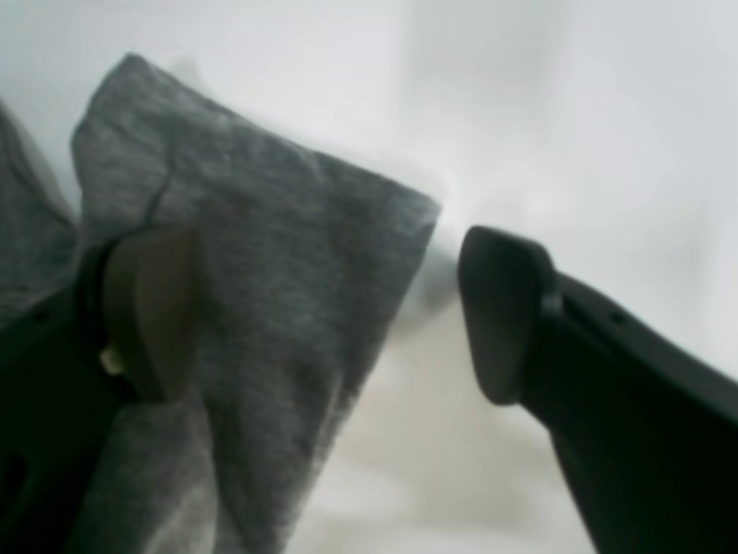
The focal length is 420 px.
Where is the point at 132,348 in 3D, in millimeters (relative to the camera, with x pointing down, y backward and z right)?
(13, -72, -42)

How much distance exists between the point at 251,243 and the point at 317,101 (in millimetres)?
63

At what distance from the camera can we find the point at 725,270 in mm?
144

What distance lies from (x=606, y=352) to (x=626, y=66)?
0.398 feet

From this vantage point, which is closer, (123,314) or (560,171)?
(123,314)

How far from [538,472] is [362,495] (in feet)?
0.197

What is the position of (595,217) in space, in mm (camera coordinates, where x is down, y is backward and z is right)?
(-20, -146, 74)

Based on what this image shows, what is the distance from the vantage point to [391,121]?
0.144 metres

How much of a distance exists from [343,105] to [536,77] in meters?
0.064

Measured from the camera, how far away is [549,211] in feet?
0.479

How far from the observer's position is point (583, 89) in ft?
0.475

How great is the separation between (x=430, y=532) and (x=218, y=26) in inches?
7.51

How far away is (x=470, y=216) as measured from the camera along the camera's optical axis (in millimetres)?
145

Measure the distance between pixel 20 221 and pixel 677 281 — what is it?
201 millimetres

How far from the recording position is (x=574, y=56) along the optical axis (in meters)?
0.144

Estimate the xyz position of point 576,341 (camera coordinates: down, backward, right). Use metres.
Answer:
(0.010, -0.072, 0.033)

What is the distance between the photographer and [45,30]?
0.460ft

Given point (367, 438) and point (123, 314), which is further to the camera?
point (367, 438)

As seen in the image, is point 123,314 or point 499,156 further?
point 499,156

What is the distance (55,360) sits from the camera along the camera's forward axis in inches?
2.45

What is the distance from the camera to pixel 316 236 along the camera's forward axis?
112 mm
